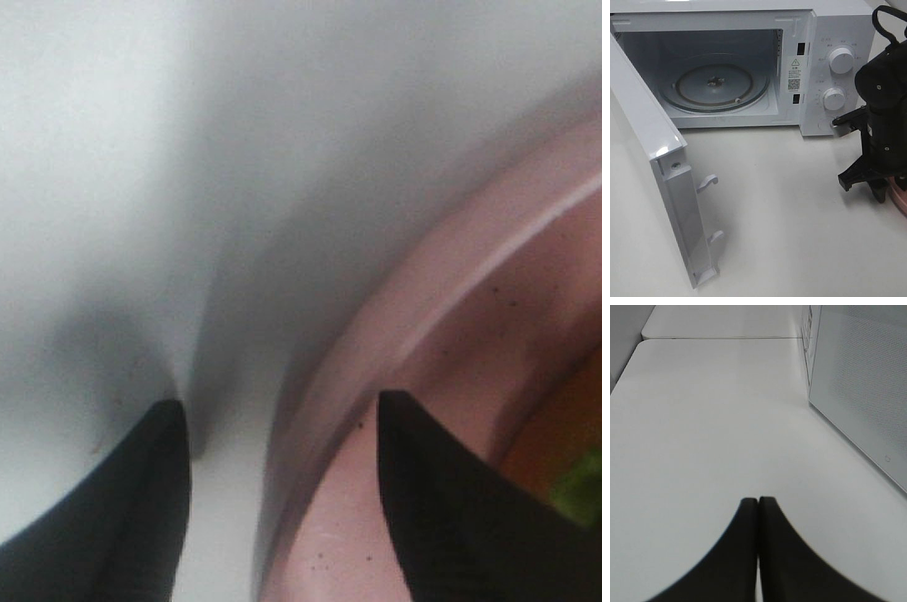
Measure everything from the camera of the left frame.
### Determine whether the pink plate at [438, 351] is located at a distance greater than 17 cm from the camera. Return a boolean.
False

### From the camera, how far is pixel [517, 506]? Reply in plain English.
Its depth is about 8.0 cm.

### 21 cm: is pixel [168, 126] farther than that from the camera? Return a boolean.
False

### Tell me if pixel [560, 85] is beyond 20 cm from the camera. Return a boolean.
False

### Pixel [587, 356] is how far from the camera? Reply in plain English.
Maybe 14.0 cm.

